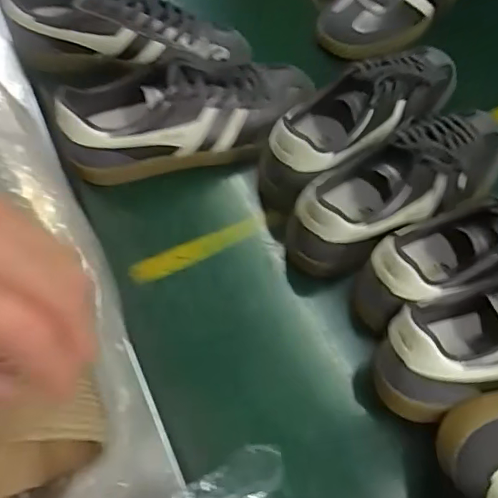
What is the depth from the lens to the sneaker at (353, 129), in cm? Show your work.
Edges: (258, 187), (451, 58)
Real size across the view ≈ 23.5 cm
Size in the image = √((451 − 258)² + (187 − 58)²) = 232 px
Focal length ≈ 520 px
Depth = focal length × real size / size in the image = 520 × 23.5 / 232 = 52.7 cm
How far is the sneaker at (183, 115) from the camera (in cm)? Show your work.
Edges: (61, 137), (315, 89)
Real size across the view ≈ 25.9 cm
Size in the image = √((315 − 61)² + (137 − 89)²) = 258 px
Depth = focal length × real size / size in the image = 520 × 25.9 / 258 = 52.2 cm
